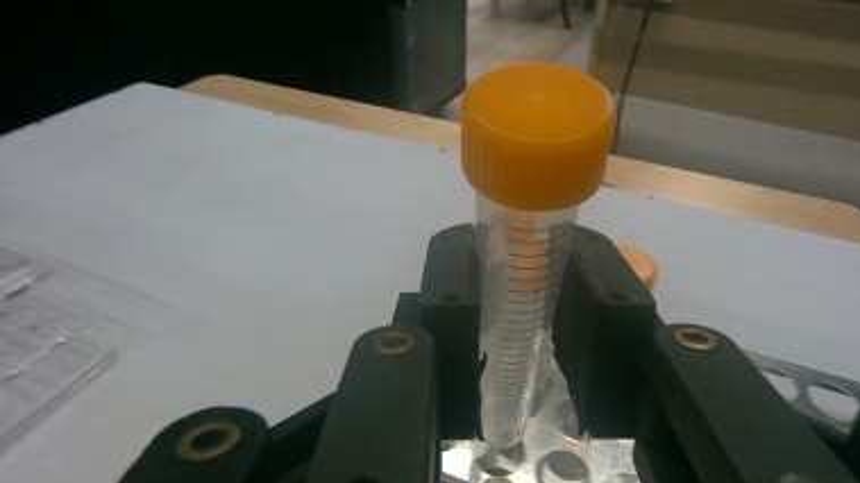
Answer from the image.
From where the picture was taken, the orange cap near (536, 107) is about six centimetres away.
The real-world width of the orange cap near (536, 107) is close to two centimetres.
